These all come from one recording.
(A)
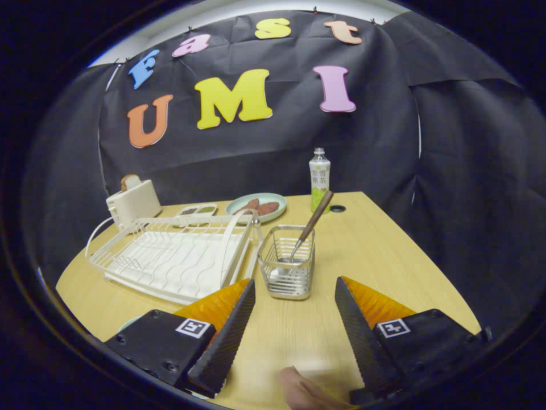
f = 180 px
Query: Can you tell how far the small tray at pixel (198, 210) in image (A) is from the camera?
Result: 664 mm
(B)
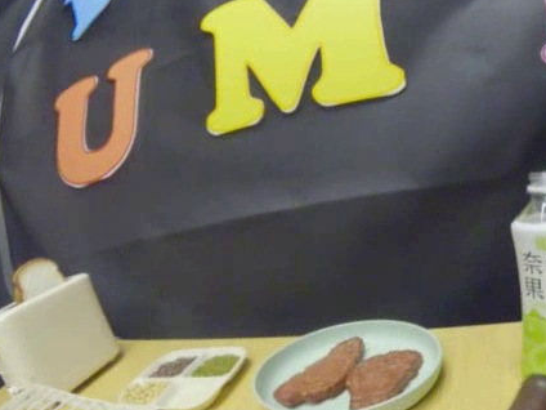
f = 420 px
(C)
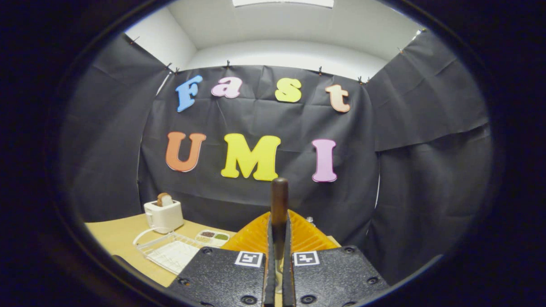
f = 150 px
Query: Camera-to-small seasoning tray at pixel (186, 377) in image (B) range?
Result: 493 mm
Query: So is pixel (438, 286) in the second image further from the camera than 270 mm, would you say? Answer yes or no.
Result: Yes
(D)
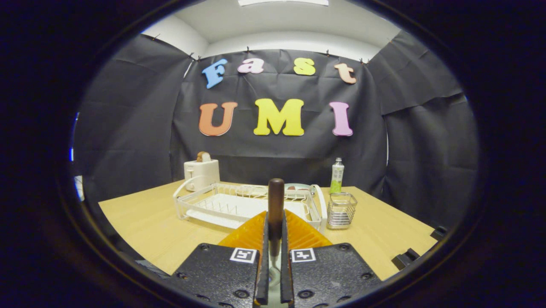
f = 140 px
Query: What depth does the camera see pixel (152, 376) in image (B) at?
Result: 525 mm
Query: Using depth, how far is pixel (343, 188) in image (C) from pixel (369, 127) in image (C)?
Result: 564 mm
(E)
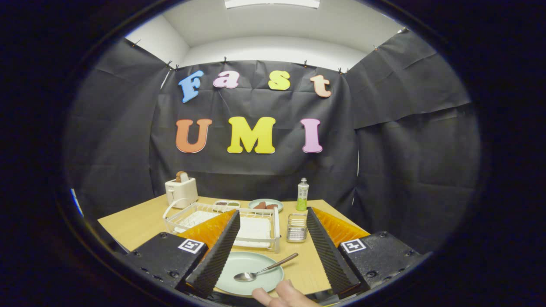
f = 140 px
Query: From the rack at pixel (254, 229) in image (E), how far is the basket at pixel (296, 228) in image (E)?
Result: 173 mm
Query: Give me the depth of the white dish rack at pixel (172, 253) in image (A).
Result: 390 mm
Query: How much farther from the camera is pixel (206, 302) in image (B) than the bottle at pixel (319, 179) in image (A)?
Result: 261 mm
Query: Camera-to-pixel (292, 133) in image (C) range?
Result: 909 mm
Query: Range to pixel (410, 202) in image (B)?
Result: 578 mm
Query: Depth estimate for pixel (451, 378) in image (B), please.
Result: 334 mm
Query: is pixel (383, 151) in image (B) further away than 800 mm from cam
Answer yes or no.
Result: No
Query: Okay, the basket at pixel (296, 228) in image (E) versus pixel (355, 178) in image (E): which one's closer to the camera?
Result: The basket at pixel (296, 228) in image (E)
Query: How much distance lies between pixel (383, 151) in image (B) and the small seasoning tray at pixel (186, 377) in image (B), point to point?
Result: 445 mm
